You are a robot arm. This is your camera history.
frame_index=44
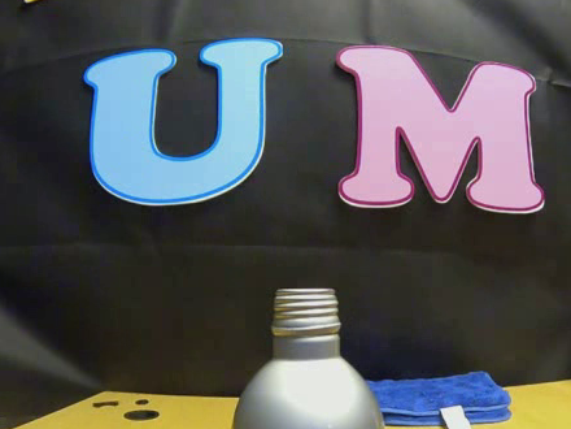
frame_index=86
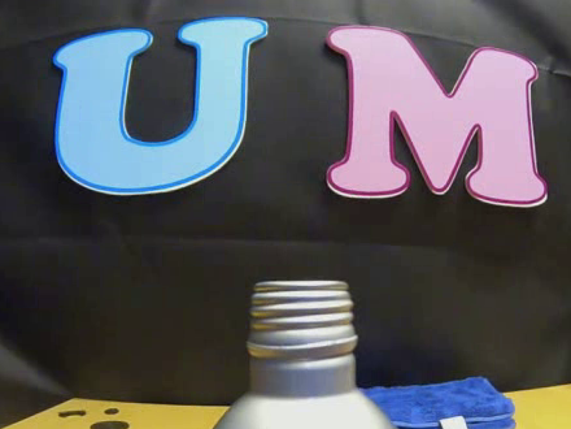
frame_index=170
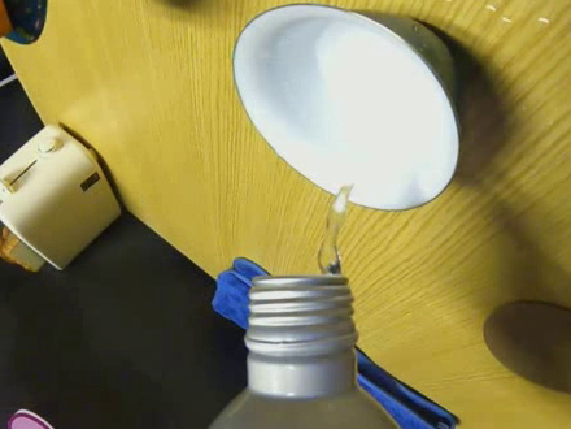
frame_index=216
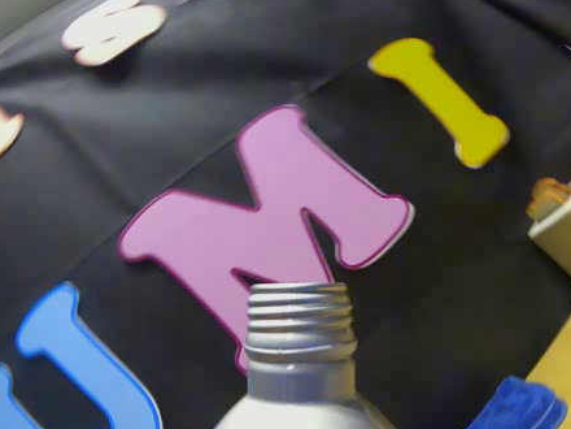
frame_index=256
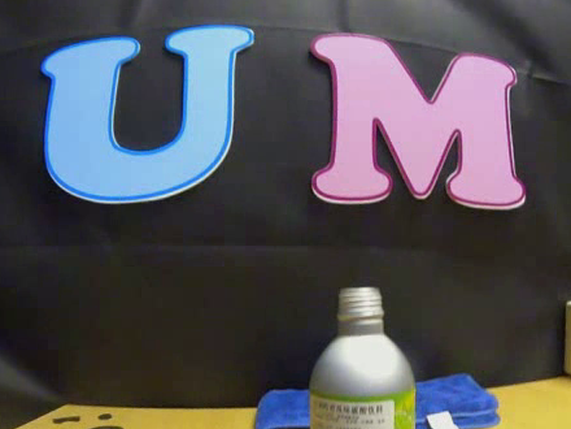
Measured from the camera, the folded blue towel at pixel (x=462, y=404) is 44.5 cm away.
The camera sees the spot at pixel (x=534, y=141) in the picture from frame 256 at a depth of 61.2 cm.
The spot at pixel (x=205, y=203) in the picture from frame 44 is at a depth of 59.8 cm.
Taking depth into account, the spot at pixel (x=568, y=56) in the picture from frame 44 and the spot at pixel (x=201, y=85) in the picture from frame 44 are 68.8 cm apart.
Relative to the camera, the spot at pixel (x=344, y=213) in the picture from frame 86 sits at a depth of 54.6 cm.
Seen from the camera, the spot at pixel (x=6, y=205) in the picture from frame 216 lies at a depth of 59.0 cm.
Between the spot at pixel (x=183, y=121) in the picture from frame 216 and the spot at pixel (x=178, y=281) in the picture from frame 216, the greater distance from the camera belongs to the spot at pixel (x=183, y=121) in the picture from frame 216.
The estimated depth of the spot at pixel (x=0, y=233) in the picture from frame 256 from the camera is 51.3 cm.
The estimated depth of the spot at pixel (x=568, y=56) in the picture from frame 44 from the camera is 63.2 cm.
